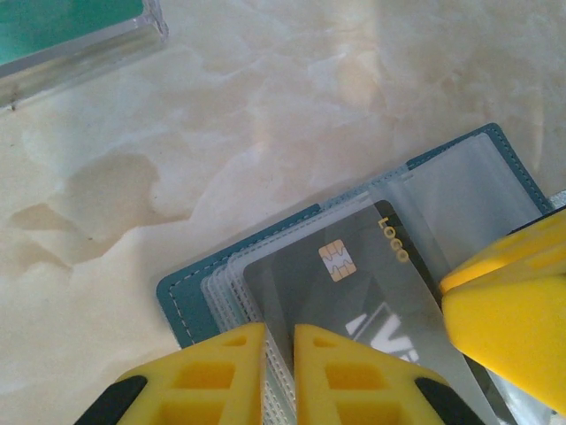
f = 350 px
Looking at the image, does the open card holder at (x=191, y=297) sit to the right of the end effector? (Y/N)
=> N
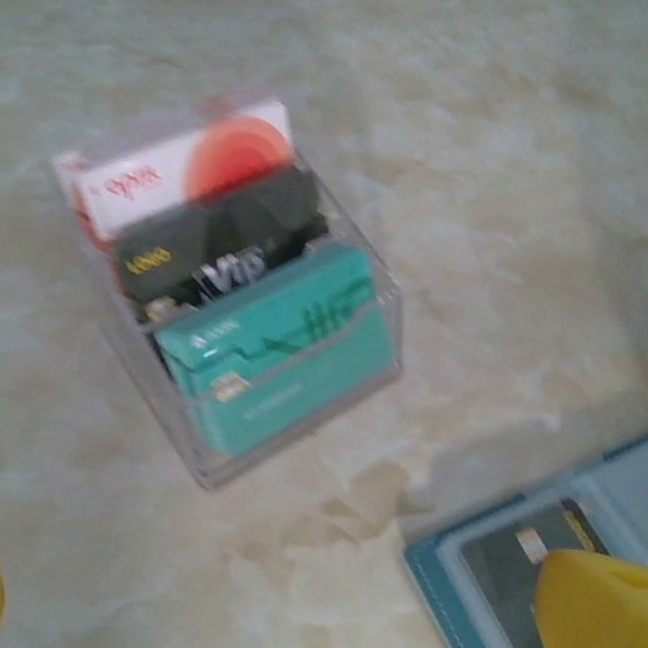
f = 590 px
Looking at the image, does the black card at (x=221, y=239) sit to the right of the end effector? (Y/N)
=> N
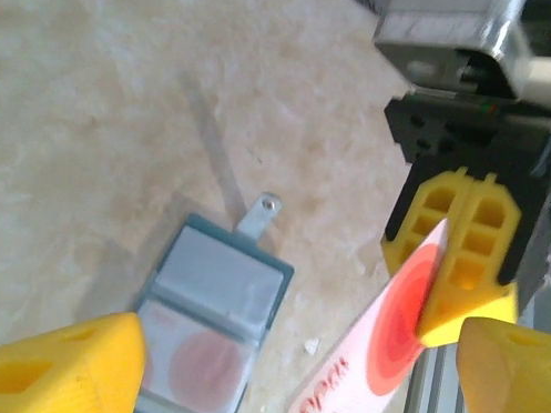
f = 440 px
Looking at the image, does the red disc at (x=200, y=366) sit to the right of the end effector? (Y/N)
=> N
